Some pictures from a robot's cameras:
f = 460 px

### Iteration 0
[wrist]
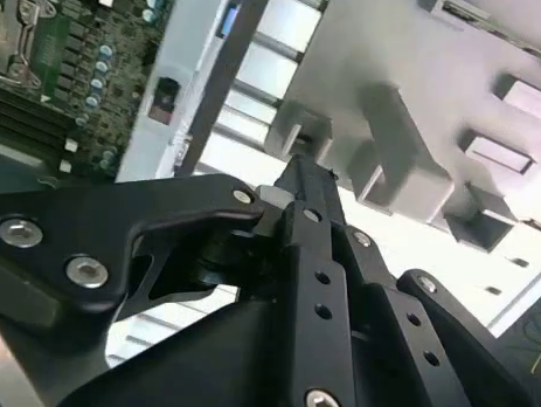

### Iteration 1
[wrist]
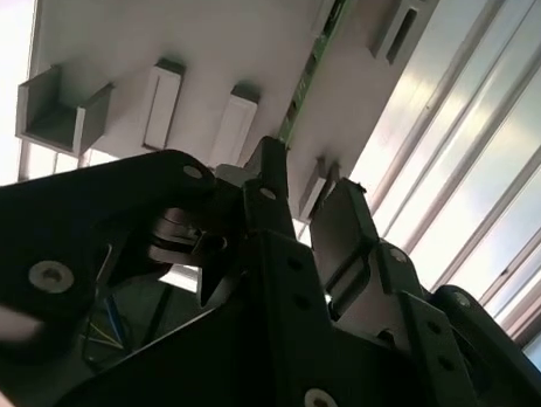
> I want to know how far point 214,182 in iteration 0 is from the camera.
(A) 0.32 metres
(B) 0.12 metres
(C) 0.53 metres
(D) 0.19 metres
B

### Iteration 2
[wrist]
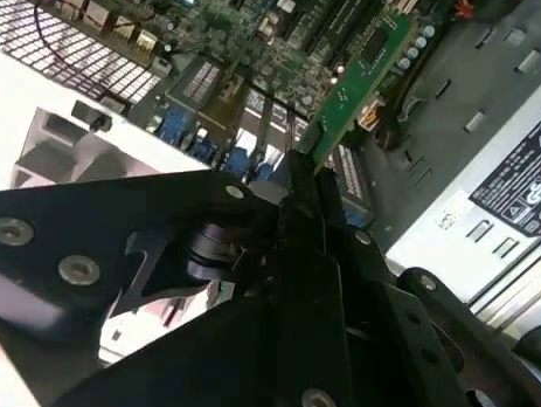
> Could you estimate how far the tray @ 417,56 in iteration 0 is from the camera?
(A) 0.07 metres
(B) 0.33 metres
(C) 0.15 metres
B
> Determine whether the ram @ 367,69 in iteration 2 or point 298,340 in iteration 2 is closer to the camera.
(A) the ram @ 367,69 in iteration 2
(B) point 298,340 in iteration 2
B
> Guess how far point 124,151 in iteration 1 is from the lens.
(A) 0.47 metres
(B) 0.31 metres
B
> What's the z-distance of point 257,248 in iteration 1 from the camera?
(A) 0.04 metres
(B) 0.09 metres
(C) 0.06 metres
B
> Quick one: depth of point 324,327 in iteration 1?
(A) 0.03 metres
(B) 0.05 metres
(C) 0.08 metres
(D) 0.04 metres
C
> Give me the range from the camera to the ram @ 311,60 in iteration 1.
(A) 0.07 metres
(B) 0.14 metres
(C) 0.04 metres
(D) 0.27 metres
D
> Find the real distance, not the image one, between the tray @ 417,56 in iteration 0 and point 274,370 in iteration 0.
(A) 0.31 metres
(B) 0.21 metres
A
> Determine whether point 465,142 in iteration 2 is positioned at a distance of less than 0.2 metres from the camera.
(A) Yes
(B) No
B
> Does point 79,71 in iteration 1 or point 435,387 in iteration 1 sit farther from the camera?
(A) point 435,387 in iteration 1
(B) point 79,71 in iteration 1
B
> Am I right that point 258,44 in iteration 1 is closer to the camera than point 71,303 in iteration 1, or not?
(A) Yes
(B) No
B
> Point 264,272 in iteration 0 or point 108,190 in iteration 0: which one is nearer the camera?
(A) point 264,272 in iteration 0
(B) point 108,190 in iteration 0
B
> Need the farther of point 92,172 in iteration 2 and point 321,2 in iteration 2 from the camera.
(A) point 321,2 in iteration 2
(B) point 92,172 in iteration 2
B
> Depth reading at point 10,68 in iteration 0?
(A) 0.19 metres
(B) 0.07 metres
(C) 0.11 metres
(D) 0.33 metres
D
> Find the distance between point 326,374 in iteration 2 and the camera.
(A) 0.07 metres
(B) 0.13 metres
A
